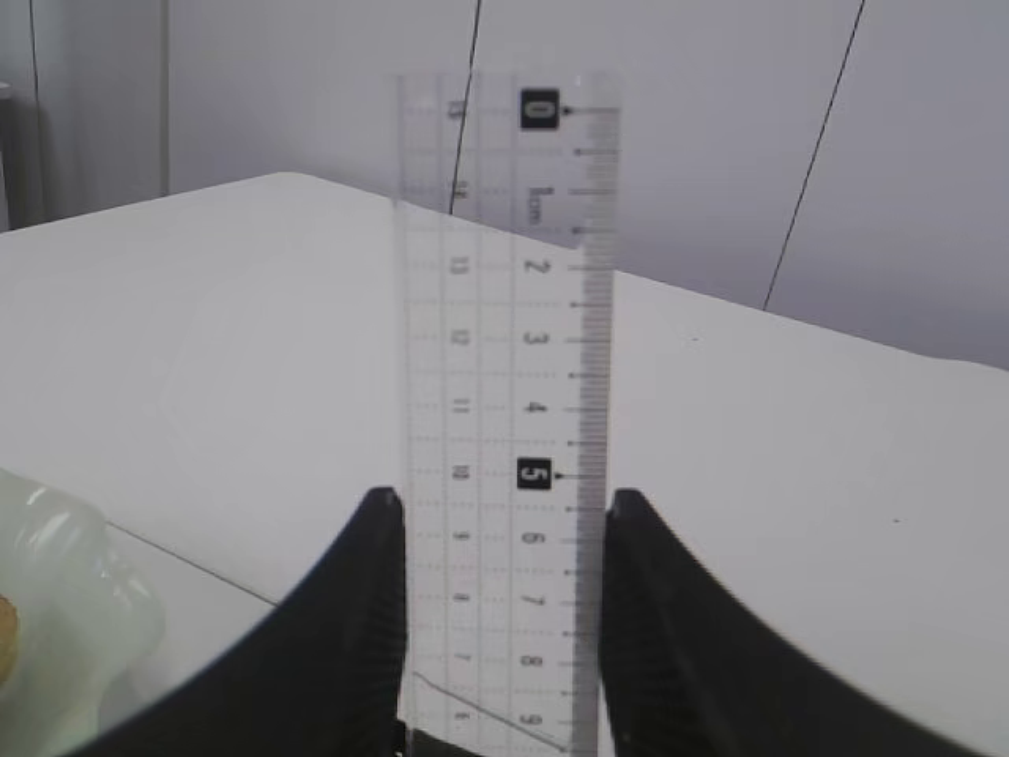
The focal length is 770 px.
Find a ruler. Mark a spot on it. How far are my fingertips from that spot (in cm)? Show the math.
Where the fingertips would meet: at (500, 511), depth ≈ 12.1 cm
Ruler: at (510, 311), depth ≈ 10.2 cm
Ahead = object depth − fingertip depth = 10.2 − 12.1 = -1.9 cm
Right of the fingertips ≈ 0.1 cm
Down from the fingertips ≈ -3.0 cm
Straight-line distance = √(ahead² + right² + down²) = √((-1.9)² + 0.1² + (-3.0)²) = 3.6 cm
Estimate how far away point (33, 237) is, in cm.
70.0
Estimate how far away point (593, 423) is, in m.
0.106
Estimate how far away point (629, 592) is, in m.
0.093
